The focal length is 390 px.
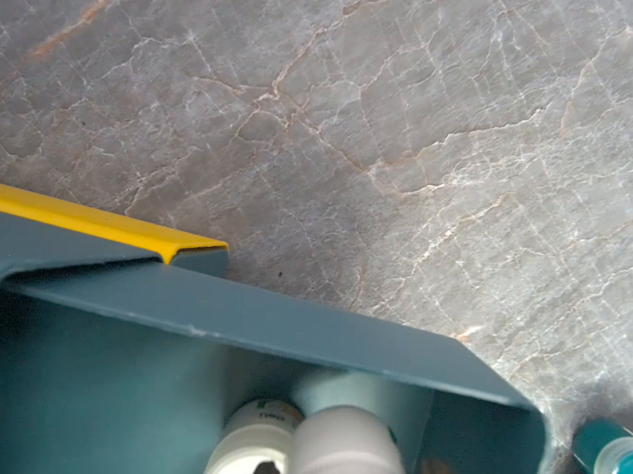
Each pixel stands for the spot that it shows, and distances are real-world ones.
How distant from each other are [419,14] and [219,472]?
22.1cm

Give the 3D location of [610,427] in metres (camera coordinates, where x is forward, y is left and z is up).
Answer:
(0.198, -0.164, -0.100)

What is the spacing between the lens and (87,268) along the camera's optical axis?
0.342 feet

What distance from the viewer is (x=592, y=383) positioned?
0.207 m

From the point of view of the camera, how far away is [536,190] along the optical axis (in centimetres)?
20.8

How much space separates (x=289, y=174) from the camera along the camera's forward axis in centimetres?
22.0

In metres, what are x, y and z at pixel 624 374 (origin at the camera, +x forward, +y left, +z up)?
(0.205, -0.177, -0.074)

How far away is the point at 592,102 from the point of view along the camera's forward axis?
205 millimetres

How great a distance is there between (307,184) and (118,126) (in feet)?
0.360

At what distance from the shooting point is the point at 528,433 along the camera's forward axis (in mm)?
83

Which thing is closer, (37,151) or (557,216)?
(557,216)

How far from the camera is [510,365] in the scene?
210 millimetres

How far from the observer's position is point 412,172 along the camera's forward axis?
0.700ft

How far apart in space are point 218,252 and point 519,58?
18.7 centimetres

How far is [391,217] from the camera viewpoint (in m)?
0.215

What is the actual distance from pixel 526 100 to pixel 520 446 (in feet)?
0.595

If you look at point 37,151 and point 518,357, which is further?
point 37,151

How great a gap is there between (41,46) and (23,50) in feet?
0.035

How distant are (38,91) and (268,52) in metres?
0.130

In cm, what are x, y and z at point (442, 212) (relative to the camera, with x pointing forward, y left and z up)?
(21.2, -7.1, 1.2)
